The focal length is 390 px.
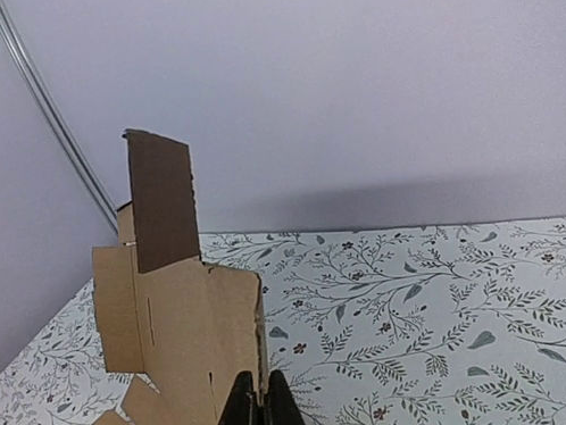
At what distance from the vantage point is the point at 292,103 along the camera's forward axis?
1.744ft

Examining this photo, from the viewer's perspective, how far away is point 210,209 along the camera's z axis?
2.509ft

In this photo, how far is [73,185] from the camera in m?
0.877

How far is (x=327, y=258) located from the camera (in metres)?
0.592

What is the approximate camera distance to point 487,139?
1.427 ft

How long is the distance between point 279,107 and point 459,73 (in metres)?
0.257

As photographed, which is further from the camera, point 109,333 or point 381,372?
point 109,333

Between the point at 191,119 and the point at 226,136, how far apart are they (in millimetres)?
73

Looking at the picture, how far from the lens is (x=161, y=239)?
15.8 cm

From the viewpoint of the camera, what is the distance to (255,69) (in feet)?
1.709

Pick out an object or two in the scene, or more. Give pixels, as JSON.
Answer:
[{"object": "sheet", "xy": [180, 314]}]

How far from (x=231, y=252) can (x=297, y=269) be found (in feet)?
0.543

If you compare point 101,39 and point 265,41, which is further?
point 101,39

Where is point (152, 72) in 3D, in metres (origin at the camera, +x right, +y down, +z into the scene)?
(-0.220, -0.238, 0.604)

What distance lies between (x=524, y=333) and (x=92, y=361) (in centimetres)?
63.5

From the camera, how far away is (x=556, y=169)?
41.0 centimetres

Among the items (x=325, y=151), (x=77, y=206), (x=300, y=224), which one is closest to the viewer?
(x=325, y=151)

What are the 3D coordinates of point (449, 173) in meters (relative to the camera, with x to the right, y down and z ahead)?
(0.225, -0.050, 0.488)
